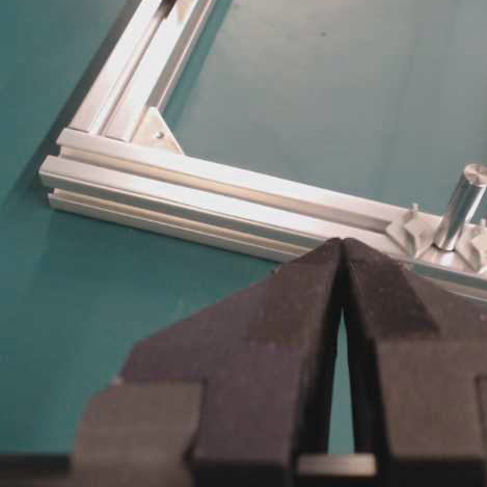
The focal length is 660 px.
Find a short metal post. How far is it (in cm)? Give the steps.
Location: (476, 176)
Endpoints: (449, 200), (473, 213)
Size in the image = sqrt((473 - 449)^2 + (213 - 200)^2) = 27 px
Actual size ≈ 1.2 cm
Depth = focal length * actual size / size in the image = 660 * 1.2 / 27 = 29.3 cm
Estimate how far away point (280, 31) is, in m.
0.431
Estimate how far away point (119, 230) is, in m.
0.335
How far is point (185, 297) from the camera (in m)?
0.319
